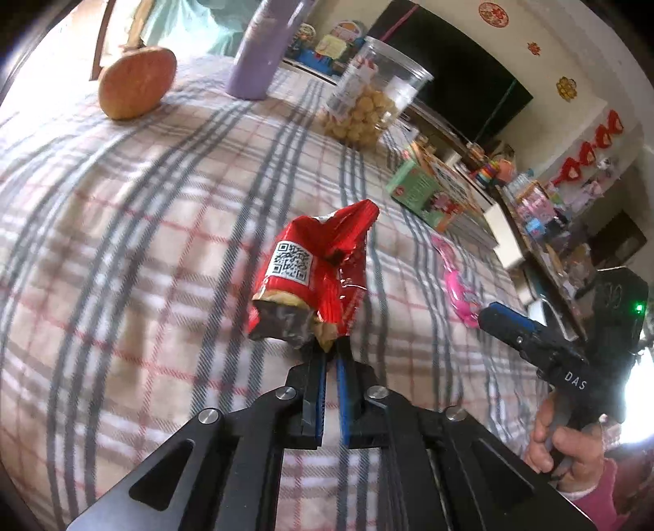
Prompt: Estimate how far from the lens the point at (321, 337) is. Give it in cm. Round it. Reply in plain English.
Response: Somewhere near 11 cm.

Prompt: How far does the point at (524, 223) lie from the point of view of this shot (cm)? Round it. Reply in plain English.
Response: Maybe 106 cm.

Prompt: Out of the point at (146, 307) and the point at (225, 130), which is closer in? Reply in plain English.
Response: It looks like the point at (146, 307) is nearer.

Prompt: How far are the point at (331, 475) and the point at (321, 337) from each other (cm)? Round it. Reply in plain English.
Response: They're about 8 cm apart.

